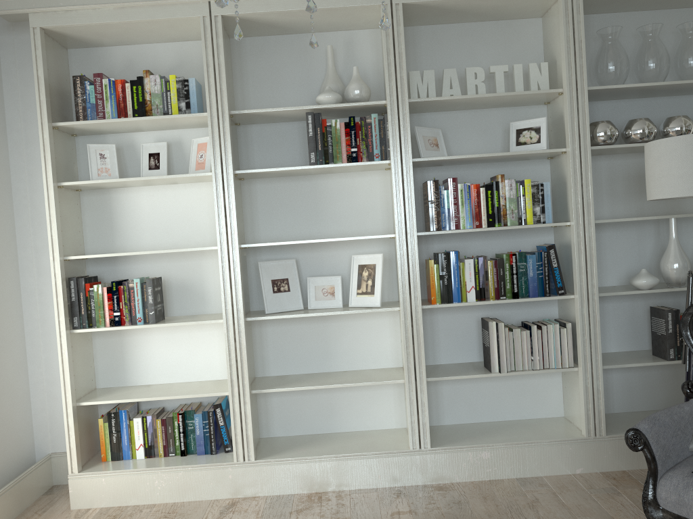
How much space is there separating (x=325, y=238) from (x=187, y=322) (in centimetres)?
90

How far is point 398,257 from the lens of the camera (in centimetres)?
327

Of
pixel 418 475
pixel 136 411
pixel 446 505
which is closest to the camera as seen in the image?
pixel 446 505

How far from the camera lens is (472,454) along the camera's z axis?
130 inches

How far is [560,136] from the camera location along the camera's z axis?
11.3 feet

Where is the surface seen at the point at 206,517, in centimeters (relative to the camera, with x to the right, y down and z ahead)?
(-72, 133, 309)

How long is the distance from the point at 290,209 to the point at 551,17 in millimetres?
1877

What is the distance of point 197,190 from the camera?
3.63m

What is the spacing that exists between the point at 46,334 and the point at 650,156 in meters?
3.47

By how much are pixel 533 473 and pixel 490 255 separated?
126 centimetres

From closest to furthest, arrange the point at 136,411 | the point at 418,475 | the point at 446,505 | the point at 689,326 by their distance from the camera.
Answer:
the point at 689,326, the point at 446,505, the point at 418,475, the point at 136,411

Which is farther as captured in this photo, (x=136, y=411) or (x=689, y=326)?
(x=136, y=411)

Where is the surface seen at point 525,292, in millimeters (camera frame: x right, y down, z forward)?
(1007, 188, 3377)

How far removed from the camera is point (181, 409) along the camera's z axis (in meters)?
3.48

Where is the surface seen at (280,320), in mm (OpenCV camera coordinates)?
(-402, 373, 3658)

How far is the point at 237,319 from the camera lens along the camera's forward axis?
328 cm

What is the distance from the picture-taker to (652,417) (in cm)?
243

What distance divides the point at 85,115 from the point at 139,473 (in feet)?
6.64

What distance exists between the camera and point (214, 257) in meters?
3.64

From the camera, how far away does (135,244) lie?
3.64 metres

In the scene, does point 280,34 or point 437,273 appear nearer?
point 437,273

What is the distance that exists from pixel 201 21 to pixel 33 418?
8.39 feet

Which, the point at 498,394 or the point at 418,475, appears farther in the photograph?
the point at 498,394
